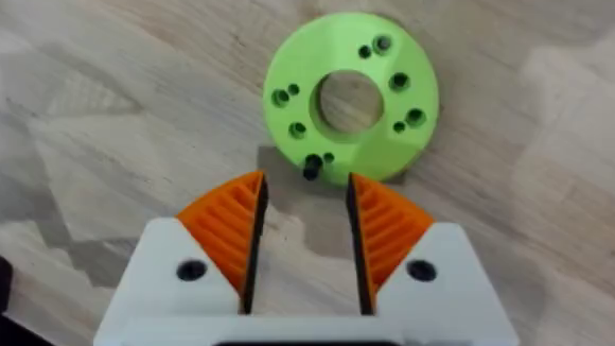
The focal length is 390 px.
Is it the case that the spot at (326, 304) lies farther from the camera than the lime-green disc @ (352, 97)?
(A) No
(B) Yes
B
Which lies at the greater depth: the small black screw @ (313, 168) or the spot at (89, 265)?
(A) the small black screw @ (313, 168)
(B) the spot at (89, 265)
B
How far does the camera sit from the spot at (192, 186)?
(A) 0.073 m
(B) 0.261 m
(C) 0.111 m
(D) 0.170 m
B
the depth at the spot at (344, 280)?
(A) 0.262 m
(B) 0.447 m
A
